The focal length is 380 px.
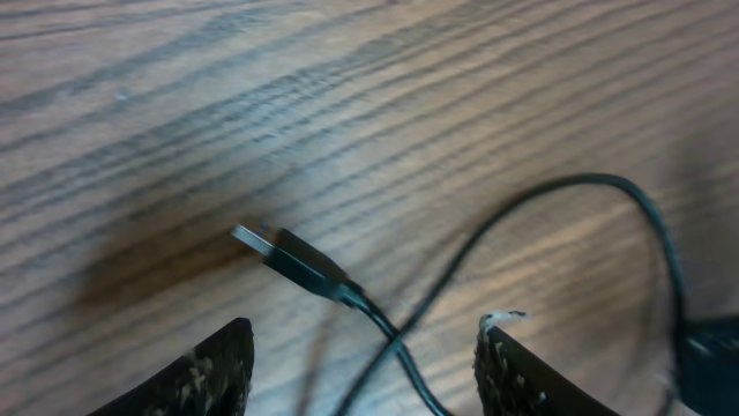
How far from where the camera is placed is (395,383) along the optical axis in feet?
0.490

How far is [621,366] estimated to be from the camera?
0.630ft

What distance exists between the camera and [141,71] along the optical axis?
4.65 inches

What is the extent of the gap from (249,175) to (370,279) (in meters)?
0.059

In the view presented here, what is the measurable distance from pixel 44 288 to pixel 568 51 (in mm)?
224

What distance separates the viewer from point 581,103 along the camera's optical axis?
7.04 inches

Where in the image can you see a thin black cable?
(583, 179)

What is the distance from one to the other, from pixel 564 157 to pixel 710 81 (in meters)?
0.118

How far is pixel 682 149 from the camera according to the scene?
20.4 centimetres

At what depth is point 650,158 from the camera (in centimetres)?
19.6

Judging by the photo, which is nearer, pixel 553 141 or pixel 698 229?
pixel 553 141

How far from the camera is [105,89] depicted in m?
0.115

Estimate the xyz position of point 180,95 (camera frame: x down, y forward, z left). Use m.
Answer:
(-0.037, 0.122, 0.062)

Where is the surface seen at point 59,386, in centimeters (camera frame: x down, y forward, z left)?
(5.4, 11.2, 9.4)

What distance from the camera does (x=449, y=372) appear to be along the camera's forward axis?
158mm

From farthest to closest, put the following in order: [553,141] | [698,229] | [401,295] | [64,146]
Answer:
[698,229], [553,141], [401,295], [64,146]

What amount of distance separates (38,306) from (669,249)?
0.909ft

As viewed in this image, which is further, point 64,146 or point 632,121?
point 632,121
